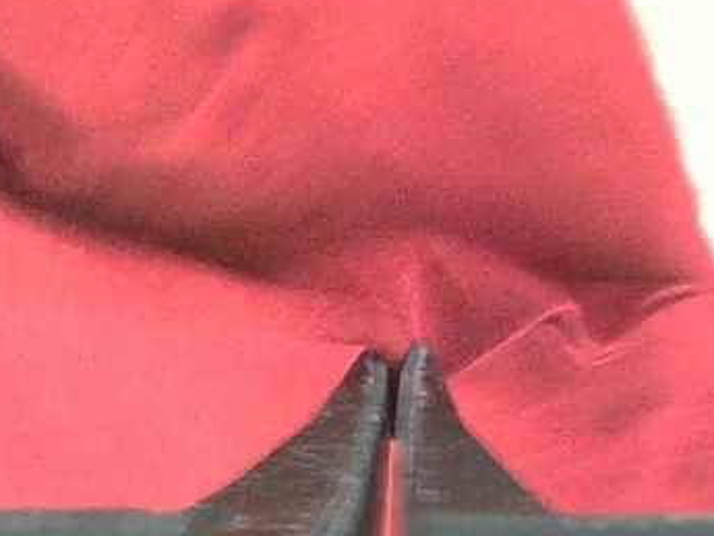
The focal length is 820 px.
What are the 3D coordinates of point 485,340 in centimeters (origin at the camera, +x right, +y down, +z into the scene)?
(3.4, 1.9, 21.2)

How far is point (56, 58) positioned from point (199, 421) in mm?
98

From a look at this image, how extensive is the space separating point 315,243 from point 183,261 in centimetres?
3.3

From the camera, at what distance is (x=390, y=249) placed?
20.8 cm

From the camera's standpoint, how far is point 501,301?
21.0 centimetres

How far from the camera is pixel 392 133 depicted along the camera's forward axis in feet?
0.63

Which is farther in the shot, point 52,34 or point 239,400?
point 239,400

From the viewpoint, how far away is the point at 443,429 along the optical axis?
4.03 inches

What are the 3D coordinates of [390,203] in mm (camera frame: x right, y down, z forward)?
(8, -16, 202)

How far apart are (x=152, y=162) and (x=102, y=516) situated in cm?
16.5

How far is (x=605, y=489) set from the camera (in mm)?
244

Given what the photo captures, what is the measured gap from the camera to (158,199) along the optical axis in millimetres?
197

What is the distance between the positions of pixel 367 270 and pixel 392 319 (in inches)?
0.56

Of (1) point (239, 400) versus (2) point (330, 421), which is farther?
(1) point (239, 400)

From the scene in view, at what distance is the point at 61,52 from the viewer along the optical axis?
0.18 metres

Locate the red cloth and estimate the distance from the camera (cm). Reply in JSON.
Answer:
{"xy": [431, 292], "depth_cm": 20.9}

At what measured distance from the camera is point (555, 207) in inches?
8.00

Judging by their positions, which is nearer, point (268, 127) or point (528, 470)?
point (268, 127)
